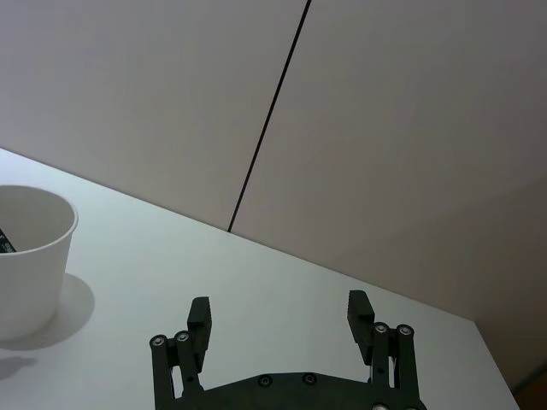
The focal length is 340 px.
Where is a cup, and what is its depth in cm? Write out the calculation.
Pixel: (38, 219)
Edges: (38, 188), (38, 328)
Size in the image = 328 - 188 = 140 px
True size ≈ 12.7 cm
Distance = focal length · true size / size in the image = 340 · 12.7 / 140 = 30.8 cm
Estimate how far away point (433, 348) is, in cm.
47.9
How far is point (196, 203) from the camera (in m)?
0.518
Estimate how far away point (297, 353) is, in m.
0.393
